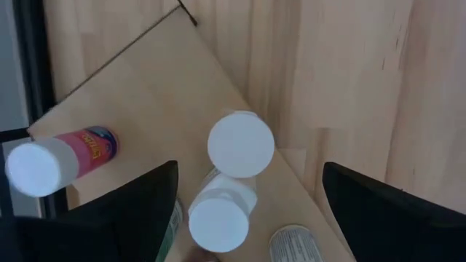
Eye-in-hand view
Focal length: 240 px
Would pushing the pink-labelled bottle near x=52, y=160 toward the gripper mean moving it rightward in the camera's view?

yes

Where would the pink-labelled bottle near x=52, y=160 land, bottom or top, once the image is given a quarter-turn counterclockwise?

bottom

